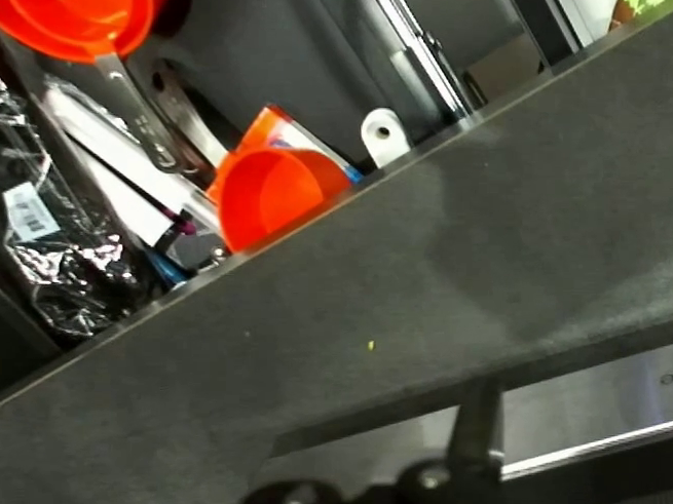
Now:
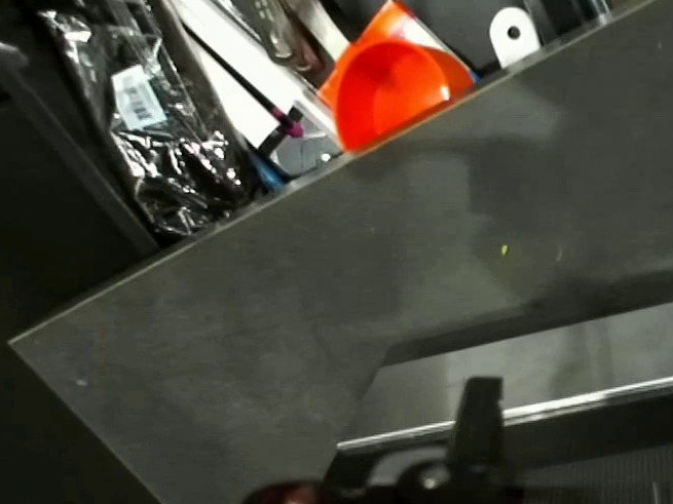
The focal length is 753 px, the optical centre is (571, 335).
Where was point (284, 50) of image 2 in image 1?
[168, 159]
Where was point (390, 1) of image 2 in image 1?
[267, 108]
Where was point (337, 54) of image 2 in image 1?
[218, 162]
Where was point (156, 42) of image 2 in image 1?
[45, 159]
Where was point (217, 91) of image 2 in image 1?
[108, 197]
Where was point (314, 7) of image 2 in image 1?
[193, 119]
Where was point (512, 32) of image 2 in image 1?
[382, 132]
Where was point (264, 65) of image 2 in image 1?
[152, 171]
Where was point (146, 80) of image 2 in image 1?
[36, 195]
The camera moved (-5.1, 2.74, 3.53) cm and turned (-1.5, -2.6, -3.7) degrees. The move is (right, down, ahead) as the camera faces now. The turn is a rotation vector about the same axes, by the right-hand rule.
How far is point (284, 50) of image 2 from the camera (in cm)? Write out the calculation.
Same point in image 1: (168, 159)
Lens distortion: small
Corrected for the turn = (168, 159) rotated by (1.5, 2.6, 3.7) degrees = (221, 118)
Shift in y = 118 - 50 = 68 px
Pixels from centre = 118 - 335 = -217 px
Depth = (focal length * move down - pixels from centre * move ahead) / shift = (753 * 2.74 - (-217) * 3.53) / 68 = (2063.22 - (-766.01)) / 68 = 2829.23 / 68 = 41.6 cm
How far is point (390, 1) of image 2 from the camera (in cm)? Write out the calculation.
Same point in image 1: (267, 108)
Lens distortion: small
Corrected for the turn = (267, 108) rotated by (1.5, 2.6, 3.7) degrees = (319, 72)
Shift in x = 319 - 390 = -71 px
Pixels from centre = 319 - 571 = -252 px
Depth = (focal length * move right - pixels from centre * move ahead) / shift = (753 * (-5.1) - (-252) * 3.53) / (-71) = (-3840.3 - (-889.56)) / (-71) = -2950.74 / (-71) = 41.6 cm
